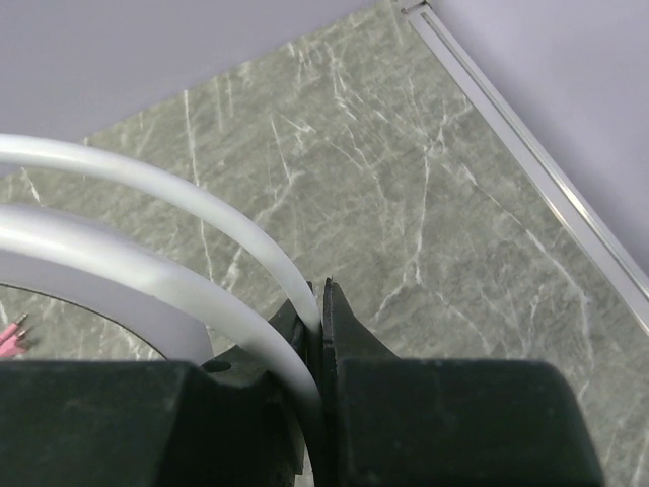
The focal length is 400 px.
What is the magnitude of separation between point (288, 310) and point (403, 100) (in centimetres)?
47.6

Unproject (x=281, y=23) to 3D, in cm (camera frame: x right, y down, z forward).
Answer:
(-6.9, -29.8, 54.2)

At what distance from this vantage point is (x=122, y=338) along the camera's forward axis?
45.8cm

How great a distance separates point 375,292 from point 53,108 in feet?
1.49

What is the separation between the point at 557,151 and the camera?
20.09 inches

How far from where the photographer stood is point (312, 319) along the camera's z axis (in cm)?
11.4

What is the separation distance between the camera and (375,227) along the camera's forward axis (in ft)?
1.57

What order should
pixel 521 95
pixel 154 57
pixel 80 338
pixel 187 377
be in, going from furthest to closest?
pixel 521 95 > pixel 154 57 > pixel 80 338 > pixel 187 377

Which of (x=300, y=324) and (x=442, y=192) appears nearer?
(x=300, y=324)

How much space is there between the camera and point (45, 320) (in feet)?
1.54

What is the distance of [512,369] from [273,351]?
0.06m

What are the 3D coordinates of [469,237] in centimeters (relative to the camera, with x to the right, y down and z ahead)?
(16.1, -0.4, 46.8)

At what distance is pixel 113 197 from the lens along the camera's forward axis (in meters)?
0.51

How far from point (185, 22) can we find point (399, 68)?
27.8cm

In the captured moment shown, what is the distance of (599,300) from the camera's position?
17.25 inches

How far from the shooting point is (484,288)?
44.9 centimetres

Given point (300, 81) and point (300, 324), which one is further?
point (300, 81)
